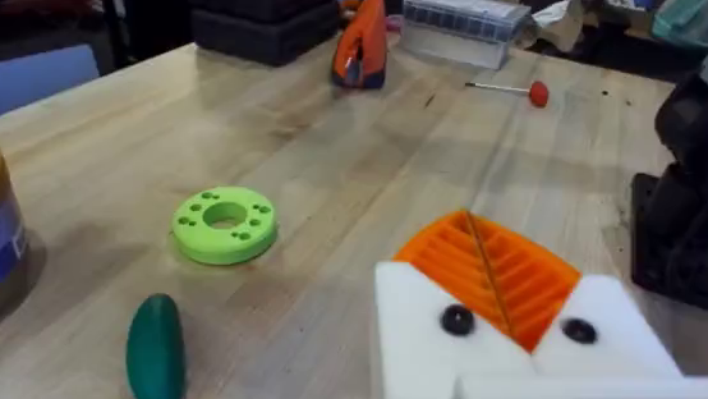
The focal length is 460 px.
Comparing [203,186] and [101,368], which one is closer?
[101,368]

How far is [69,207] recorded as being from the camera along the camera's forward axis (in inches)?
16.99

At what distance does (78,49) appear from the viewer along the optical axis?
1.414 m

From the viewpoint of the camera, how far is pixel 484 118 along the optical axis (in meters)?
0.654

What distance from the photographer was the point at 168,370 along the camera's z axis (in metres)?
0.280

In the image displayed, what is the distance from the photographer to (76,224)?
16.32 inches

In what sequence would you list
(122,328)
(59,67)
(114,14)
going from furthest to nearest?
(114,14) > (59,67) > (122,328)

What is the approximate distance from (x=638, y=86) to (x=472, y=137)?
0.406 meters

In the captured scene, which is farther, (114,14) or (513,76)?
(114,14)

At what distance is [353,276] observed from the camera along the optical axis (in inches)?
15.37

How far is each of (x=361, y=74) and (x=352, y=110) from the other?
6.7 centimetres

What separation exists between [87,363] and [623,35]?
1.625 m

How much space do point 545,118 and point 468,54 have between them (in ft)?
0.697

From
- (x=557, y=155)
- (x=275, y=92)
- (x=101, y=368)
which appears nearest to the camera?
(x=101, y=368)

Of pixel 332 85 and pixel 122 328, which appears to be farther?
pixel 332 85

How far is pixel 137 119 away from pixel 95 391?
372 millimetres

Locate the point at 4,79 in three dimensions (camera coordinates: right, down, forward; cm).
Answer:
(-98.1, -33.5, 131.4)

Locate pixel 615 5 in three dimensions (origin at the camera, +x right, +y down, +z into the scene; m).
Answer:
(0.789, -0.584, 1.418)

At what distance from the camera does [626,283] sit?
0.411 m

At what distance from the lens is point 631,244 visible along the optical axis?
17.78 inches

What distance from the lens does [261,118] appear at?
0.602 metres

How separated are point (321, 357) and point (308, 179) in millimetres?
222

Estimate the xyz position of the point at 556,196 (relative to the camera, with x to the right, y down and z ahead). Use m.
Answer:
(0.223, -0.003, 0.511)
